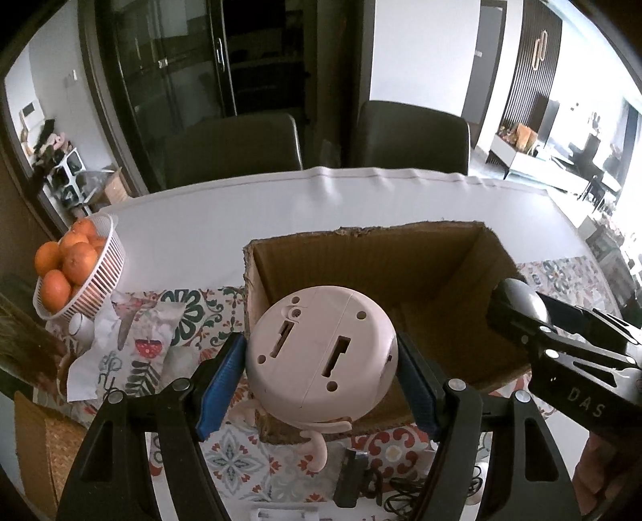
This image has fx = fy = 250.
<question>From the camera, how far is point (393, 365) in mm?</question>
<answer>95 mm</answer>
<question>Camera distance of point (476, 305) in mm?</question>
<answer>230 mm</answer>
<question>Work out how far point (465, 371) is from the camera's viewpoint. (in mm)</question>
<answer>233 mm</answer>
